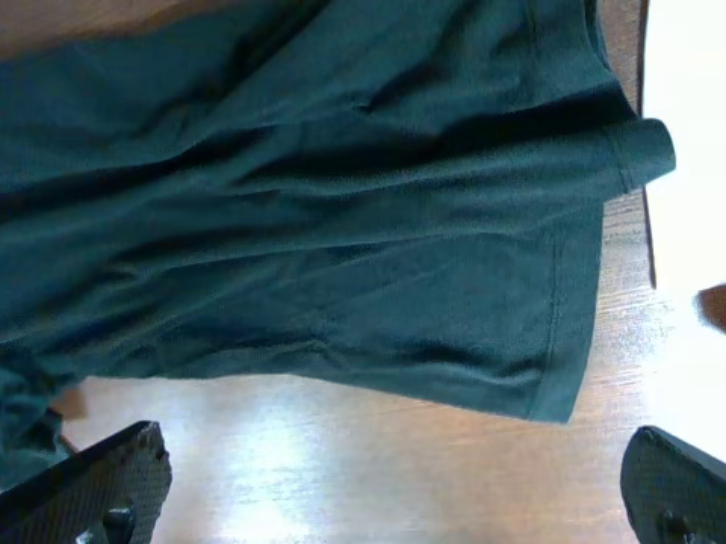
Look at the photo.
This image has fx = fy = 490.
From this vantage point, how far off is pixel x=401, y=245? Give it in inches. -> Around 11.1 inches
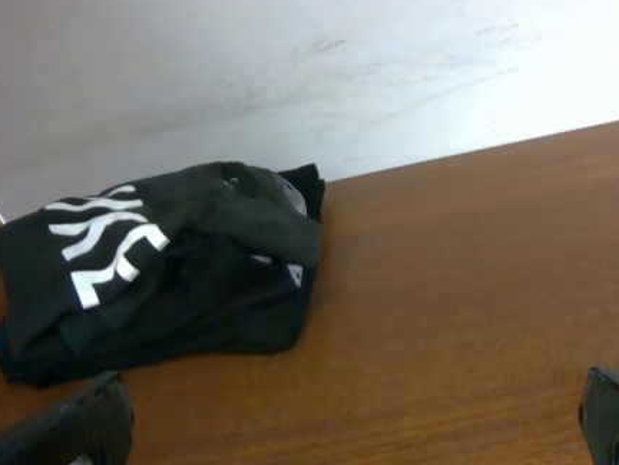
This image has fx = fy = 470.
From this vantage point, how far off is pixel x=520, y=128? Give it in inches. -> Around 22.9 inches
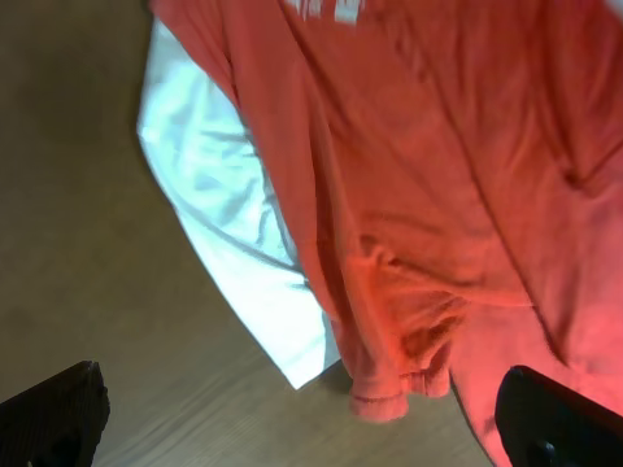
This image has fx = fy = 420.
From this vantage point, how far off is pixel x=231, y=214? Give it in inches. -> Around 11.6 inches
